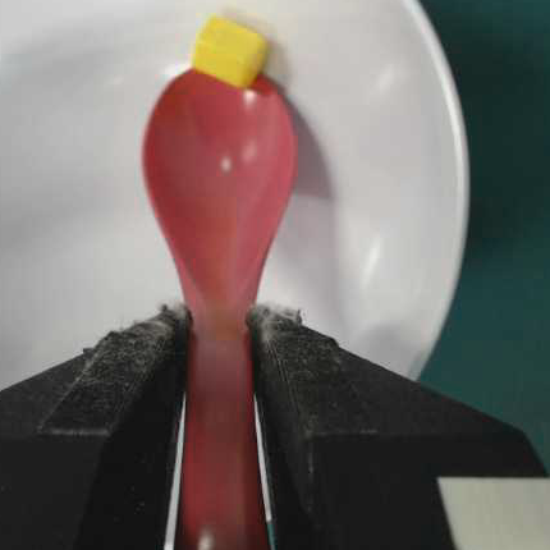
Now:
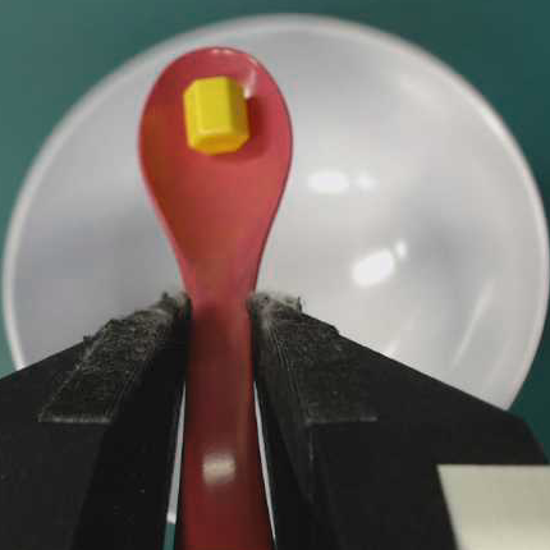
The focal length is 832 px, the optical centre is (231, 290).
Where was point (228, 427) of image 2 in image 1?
moved
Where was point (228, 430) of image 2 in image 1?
moved
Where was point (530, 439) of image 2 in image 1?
on the gripper
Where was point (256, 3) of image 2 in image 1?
out of view
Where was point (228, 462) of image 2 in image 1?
moved
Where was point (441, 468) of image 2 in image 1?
on the gripper
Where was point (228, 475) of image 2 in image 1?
moved
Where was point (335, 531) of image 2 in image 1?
on the gripper
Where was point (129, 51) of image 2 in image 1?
out of view
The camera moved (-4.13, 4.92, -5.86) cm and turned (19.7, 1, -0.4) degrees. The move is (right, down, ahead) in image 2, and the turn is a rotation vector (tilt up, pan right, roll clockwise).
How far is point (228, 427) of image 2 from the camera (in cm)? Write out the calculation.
Same point in image 1: it moved, so can't triangulate
Estimated depth ≈ 13.0 cm
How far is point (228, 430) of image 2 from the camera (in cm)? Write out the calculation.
Same point in image 1: it moved, so can't triangulate
Estimated depth ≈ 13.0 cm
